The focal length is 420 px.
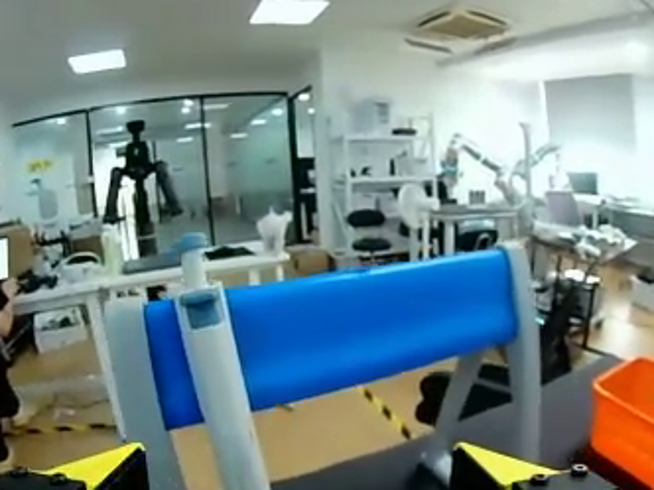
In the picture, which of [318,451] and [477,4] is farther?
[477,4]

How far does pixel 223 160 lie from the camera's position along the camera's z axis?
225.13 inches

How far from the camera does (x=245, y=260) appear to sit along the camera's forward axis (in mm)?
1729

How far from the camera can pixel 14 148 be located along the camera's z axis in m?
4.399

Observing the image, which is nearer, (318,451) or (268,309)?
(268,309)

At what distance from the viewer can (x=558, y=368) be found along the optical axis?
1.171 m

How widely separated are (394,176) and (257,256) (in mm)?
3267

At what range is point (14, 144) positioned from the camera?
4.392 m

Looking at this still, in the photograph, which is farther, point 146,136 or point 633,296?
point 146,136

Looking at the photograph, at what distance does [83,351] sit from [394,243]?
3184 mm

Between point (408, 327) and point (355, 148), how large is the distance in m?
4.679

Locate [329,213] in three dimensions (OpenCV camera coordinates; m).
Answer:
(0.038, -0.376, 4.999)

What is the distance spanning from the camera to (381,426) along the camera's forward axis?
172.4cm

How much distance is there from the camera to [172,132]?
539.3 centimetres

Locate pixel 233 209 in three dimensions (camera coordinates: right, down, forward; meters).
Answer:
(-1.319, -0.518, 5.853)

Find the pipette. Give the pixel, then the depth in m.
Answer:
(221,416), 0.181 m

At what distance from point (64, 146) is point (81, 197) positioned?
0.777m

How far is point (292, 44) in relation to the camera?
4.376 m
